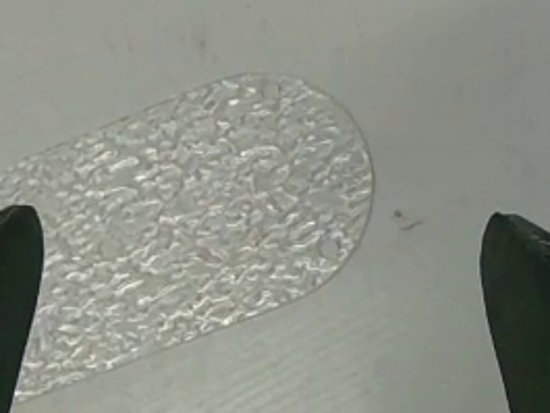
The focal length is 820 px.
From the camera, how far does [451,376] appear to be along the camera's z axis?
0.35 metres

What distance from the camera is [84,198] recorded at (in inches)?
16.20

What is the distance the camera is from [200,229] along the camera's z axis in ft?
1.29

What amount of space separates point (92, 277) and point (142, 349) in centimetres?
4.4

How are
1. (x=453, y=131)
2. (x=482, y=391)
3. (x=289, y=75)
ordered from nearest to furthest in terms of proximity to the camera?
(x=482, y=391)
(x=453, y=131)
(x=289, y=75)

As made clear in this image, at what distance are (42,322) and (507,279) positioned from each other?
12.17 inches

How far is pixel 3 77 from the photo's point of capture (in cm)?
44.0

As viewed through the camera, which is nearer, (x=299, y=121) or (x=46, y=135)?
(x=299, y=121)

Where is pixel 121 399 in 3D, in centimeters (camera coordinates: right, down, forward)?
(-7.1, 8.8, 38.5)

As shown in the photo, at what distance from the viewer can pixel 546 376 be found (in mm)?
118

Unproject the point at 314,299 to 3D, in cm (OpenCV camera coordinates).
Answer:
(1.8, 4.1, 37.5)

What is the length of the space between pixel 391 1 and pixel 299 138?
0.08 m

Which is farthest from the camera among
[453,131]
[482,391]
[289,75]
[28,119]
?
[28,119]

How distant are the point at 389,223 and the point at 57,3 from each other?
22.1 cm

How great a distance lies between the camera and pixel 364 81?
0.39 m

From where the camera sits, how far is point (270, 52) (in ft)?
1.34

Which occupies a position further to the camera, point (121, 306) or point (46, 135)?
point (46, 135)

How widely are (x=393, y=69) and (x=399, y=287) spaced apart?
10.4cm

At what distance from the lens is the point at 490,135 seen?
0.37 metres

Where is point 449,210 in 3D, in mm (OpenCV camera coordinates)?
(78, 1, 370)

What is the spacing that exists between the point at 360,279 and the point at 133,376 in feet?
0.37

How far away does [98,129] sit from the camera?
1.375 ft

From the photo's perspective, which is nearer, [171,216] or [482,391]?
[482,391]
